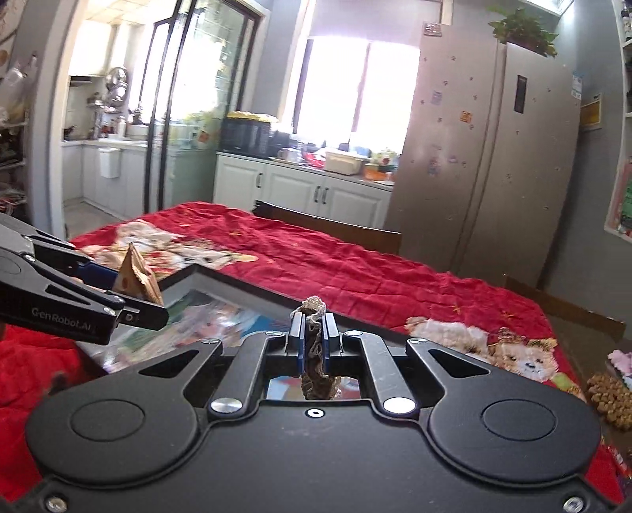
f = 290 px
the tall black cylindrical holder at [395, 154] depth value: Can't see any tall black cylindrical holder
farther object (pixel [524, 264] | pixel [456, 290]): Pixel [524, 264]
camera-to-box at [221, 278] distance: 0.4 m
